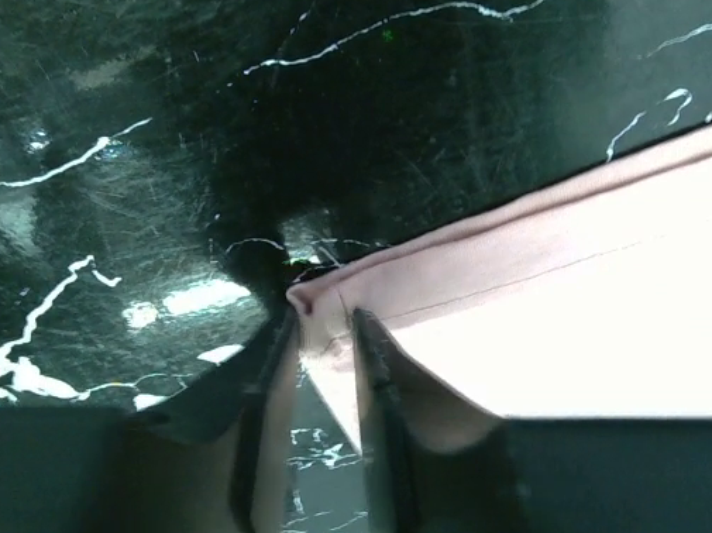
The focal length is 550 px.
Find the depth of the point at (418, 161).
a. 0.130 m
b. 0.359 m
c. 0.216 m
a
Is the point at (202, 227) farther from the camera than the point at (271, 20), or is it the other way around?
a. the point at (202, 227)
b. the point at (271, 20)
a
Please compute the straight-line distance between the point at (402, 394) and the point at (520, 301).
a. 0.039 m
b. 0.079 m
c. 0.056 m
b
Can you tell me whether the point at (402, 394) or the point at (48, 254) is closer to the camera?
a. the point at (48, 254)
b. the point at (402, 394)
b
What depth would a depth sensor at the camera report for the point at (520, 301)?
a. 0.159 m
b. 0.532 m
c. 0.087 m
d. 0.291 m
a
